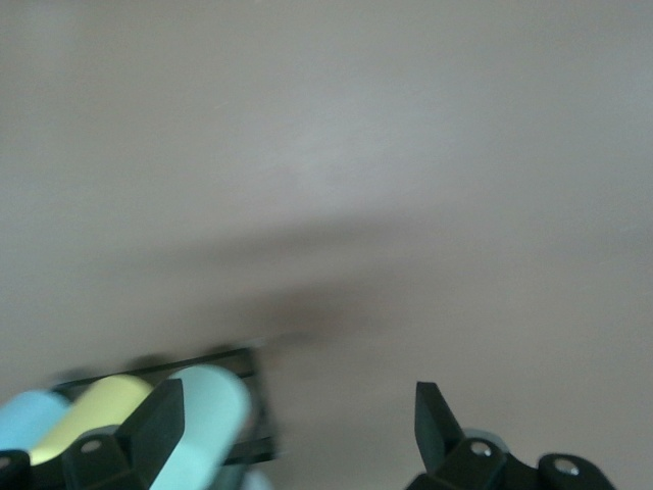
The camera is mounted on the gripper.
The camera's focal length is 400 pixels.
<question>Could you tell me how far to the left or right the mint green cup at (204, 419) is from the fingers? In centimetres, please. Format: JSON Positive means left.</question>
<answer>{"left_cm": 8.5}</answer>
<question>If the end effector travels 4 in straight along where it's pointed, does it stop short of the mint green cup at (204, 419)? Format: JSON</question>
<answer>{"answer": true}</answer>
